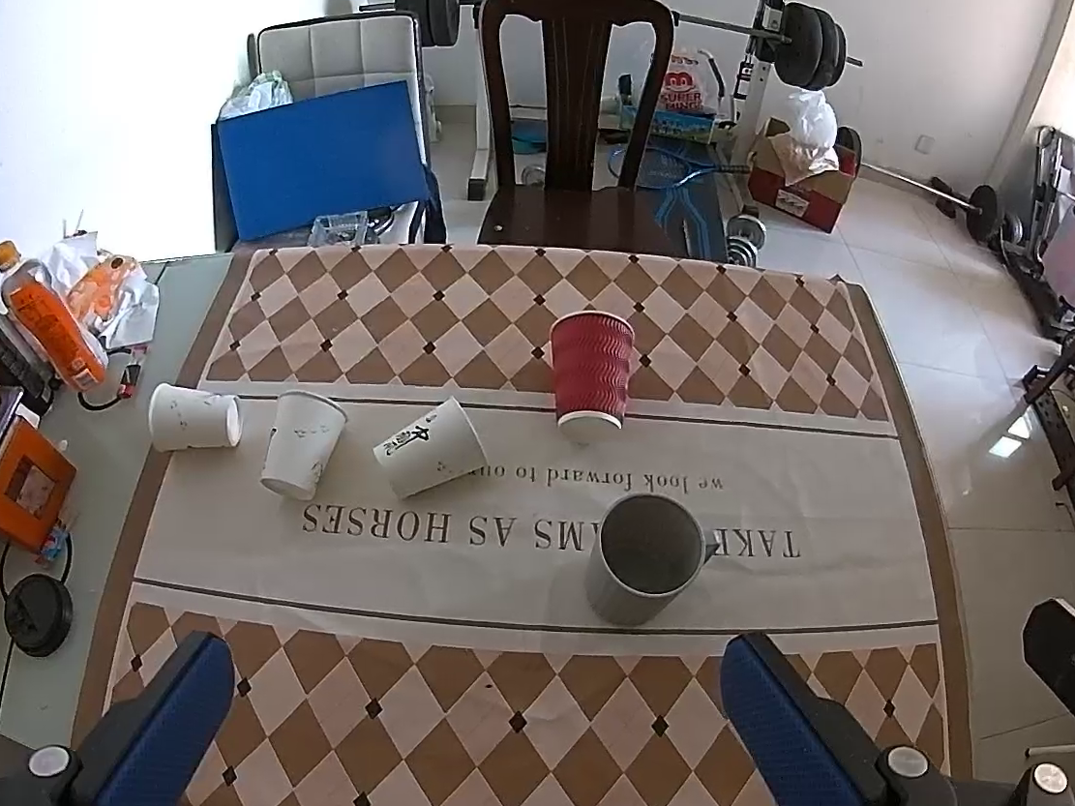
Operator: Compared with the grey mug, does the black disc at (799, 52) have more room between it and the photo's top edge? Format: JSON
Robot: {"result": "no"}
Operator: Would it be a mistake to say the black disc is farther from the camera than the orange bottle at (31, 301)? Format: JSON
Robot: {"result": "no"}
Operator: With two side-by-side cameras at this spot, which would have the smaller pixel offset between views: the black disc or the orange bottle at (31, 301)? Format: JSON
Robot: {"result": "the black disc"}
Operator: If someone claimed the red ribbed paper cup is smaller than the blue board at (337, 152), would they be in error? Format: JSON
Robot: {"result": "no"}
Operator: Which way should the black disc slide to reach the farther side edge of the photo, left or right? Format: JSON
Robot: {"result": "left"}
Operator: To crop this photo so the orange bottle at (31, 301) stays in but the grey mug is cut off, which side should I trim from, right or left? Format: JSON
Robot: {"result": "right"}
